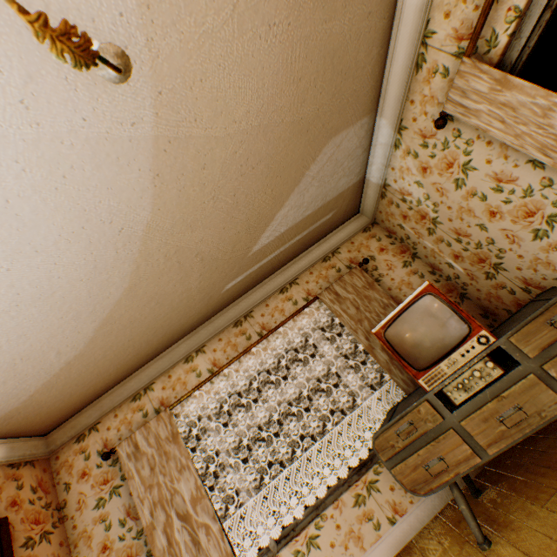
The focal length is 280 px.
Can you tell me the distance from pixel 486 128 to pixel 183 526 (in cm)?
466

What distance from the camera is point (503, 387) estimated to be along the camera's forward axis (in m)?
2.04

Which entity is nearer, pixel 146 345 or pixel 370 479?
pixel 370 479

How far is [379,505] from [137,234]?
138 inches

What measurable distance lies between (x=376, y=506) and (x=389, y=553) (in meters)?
0.36

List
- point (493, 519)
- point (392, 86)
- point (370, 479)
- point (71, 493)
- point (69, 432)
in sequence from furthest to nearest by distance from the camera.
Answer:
point (69, 432) → point (71, 493) → point (370, 479) → point (392, 86) → point (493, 519)

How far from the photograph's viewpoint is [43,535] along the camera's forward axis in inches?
115

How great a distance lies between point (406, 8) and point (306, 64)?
919 millimetres

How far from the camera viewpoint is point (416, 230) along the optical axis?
3.68 meters

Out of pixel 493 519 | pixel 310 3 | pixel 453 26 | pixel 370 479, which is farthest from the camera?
pixel 370 479

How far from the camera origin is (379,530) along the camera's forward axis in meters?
2.78

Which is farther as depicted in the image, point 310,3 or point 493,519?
point 493,519

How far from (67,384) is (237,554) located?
42.9 m

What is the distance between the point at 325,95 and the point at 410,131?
1.07 meters

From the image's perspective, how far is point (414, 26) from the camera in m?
2.21

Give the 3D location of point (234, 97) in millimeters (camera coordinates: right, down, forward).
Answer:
(-305, -1251, 1930)

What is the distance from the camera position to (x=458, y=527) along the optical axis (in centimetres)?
237

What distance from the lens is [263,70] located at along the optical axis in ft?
6.29

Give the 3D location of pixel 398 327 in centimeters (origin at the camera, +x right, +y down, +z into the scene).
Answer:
(106, 44, 246)

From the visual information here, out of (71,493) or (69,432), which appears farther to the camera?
(69,432)

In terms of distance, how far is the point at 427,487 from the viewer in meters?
2.20

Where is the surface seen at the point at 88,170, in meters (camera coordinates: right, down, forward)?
(-1.17, -0.66, 1.71)

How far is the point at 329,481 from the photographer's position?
30.5 m
